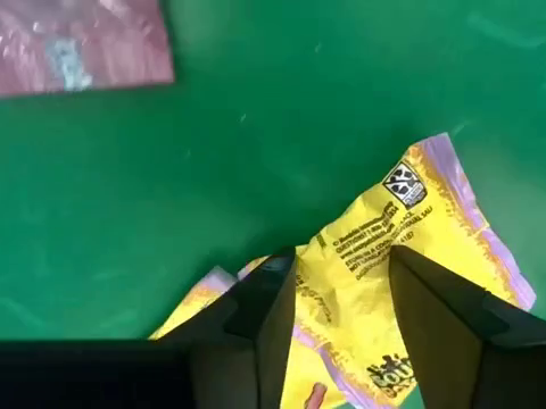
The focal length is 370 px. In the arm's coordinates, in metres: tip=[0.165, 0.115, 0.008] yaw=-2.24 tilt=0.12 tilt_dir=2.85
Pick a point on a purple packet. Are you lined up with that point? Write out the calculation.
Purple packet: at (63, 47)
Spot straight below the gripper: (350, 252)
Gap right in the picture: about -0.076 m
Gap up in the picture: about 0.059 m
Picture right, in the arm's axes = (cos(yaw), sin(yaw)) = (cos(-2.24), sin(-2.24)) = (-0.620, -0.784)
Picture up, in the arm's axes = (-sin(yaw), cos(yaw)) = (0.784, -0.620)
Move = gap right * picture right + gap up * picture up = -0.076 * (-0.620, -0.784) + 0.059 * (0.784, -0.620) = (0.093, 0.023) m
Target = tip + move = (0.165, 0.115) + (0.093, 0.023) = (0.258, 0.138) m
Distance to move = sqrt(0.093^2 + 0.023^2) = 0.096 m
Lined up (within 0.02 m)? 0.096 >= 0.02, so no
